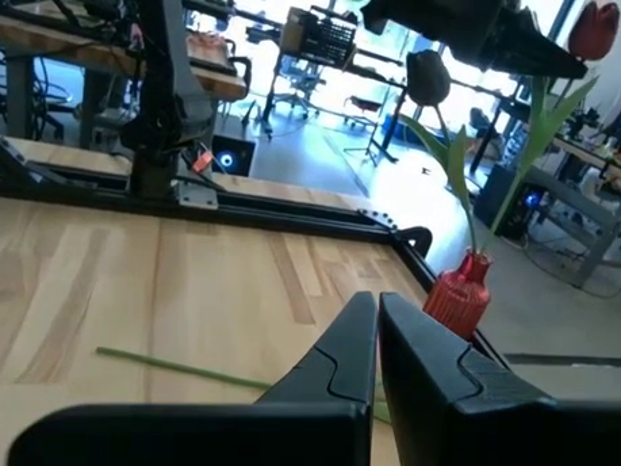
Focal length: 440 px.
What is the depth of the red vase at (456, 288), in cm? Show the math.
Real size: about 5.7 cm
Edge pixels: (437, 279), (487, 303)
Size in pixels = sqrt((487 - 437)^2 + (303 - 279)^2) = 55 px
Depth = focal length * real size / size in pixels = 440 * 5.7 / 55 = 45.6 cm
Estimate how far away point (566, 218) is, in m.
3.480
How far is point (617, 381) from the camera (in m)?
2.174
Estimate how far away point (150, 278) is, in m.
0.459
